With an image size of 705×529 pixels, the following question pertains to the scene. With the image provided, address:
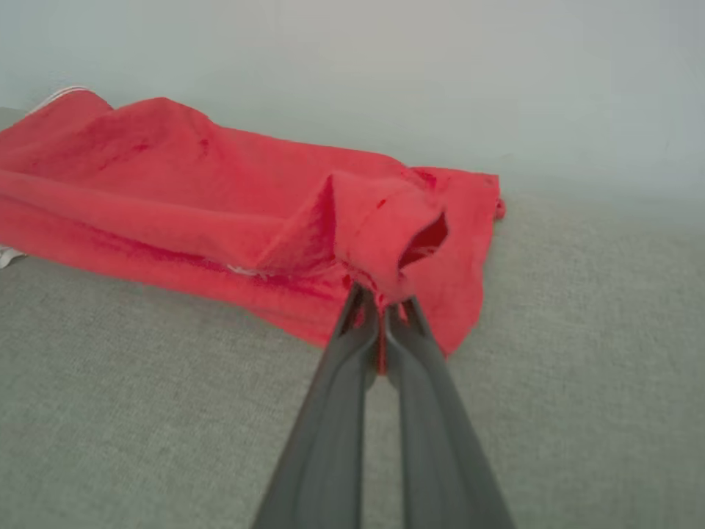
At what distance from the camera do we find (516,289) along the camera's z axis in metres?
0.222

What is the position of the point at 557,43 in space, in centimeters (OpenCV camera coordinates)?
(18.4, -19.8, 30.4)

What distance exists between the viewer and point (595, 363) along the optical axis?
19.1cm

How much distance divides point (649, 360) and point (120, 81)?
0.629 meters

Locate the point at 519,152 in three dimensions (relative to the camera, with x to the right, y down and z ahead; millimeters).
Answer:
(192, -129, 399)

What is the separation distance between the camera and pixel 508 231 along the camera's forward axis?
0.839ft

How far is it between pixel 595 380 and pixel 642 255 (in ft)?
0.380

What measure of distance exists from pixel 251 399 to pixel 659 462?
0.668 ft

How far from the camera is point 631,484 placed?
0.156 meters

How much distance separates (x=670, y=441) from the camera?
6.52 inches

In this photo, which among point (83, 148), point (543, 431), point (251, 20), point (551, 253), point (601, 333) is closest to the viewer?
point (543, 431)

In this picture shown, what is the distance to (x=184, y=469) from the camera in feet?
0.558

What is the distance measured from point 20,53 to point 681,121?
31.98 inches

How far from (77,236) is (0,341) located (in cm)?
7.4

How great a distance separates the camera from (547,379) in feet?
0.612

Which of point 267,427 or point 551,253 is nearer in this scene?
point 267,427

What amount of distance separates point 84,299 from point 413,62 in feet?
1.122

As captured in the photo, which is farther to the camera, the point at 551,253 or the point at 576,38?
the point at 576,38

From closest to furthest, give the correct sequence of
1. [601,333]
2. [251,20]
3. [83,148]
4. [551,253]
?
[601,333], [551,253], [83,148], [251,20]

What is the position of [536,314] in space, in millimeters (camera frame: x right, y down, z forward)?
(111, 30, 210)

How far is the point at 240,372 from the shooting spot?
195 mm

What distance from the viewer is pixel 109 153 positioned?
0.293m

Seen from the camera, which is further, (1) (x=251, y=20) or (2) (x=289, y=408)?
(1) (x=251, y=20)
